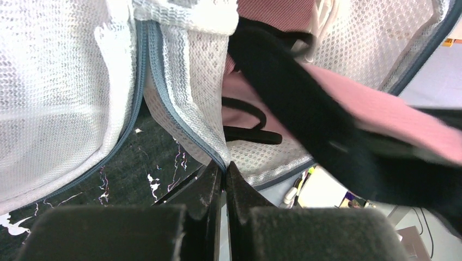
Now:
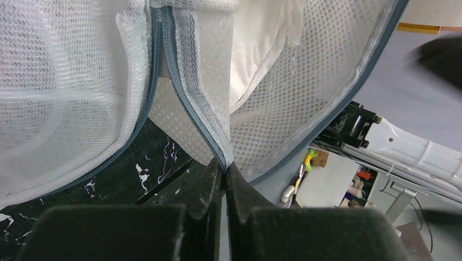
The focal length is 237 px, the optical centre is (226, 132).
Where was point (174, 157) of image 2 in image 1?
[183, 166]
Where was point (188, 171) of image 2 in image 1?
[196, 178]
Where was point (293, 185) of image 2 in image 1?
[296, 187]
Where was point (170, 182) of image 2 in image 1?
[179, 189]
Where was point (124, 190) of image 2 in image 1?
[135, 199]
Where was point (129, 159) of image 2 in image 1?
[141, 169]
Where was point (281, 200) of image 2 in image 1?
[283, 202]
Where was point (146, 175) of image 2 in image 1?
[157, 184]
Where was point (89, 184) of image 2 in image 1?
[102, 195]
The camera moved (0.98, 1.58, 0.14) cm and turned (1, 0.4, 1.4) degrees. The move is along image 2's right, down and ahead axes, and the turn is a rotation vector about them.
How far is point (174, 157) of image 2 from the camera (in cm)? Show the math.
Match in image 1: (183, 166)
Lens distortion: small
With the camera's turn undone = (183, 166) rotated by (-1, -0.4, -1.4) degrees = (182, 171)
Disparity in y = 171 − 157 = 14 px
Pixels from centre = 171 − 132 = 39 px
Depth = (focal length × move down − pixels from centre × move ahead) ÷ disparity = (237 × 1.58 − 39 × 0.14) ÷ 14 = (374.46 − 5.46) ÷ 14 = 369 ÷ 14 = 26.4 cm
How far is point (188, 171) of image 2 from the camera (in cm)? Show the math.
Match in image 1: (196, 178)
Lens distortion: small
With the camera's turn undone = (196, 178) rotated by (-1, -0.4, -1.4) degrees = (195, 183)
Disparity in y = 183 − 171 = 12 px
Pixels from centre = 183 − 132 = 51 px
Depth = (focal length × move down − pixels from centre × move ahead) ÷ disparity = (237 × 1.58 − 51 × 0.14) ÷ 12 = (374.46 − 7.14) ÷ 12 = 367.32 ÷ 12 = 30.6 cm
